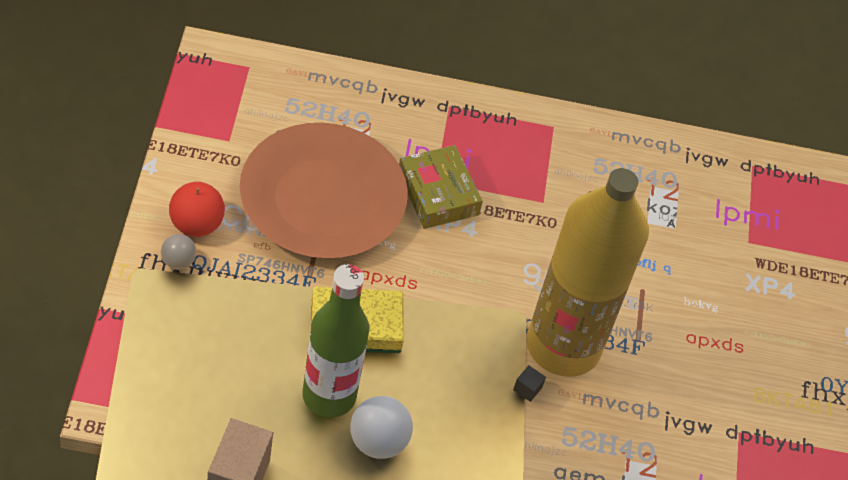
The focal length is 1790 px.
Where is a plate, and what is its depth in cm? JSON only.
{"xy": [323, 190], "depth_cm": 210.8}
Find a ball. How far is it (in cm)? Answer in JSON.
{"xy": [381, 427], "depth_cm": 186.7}
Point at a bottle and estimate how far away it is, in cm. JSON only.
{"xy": [588, 277], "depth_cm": 184.8}
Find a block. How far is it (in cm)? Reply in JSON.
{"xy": [529, 383], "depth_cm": 196.6}
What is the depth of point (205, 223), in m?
2.02
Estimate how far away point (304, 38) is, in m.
3.17
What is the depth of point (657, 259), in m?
2.12
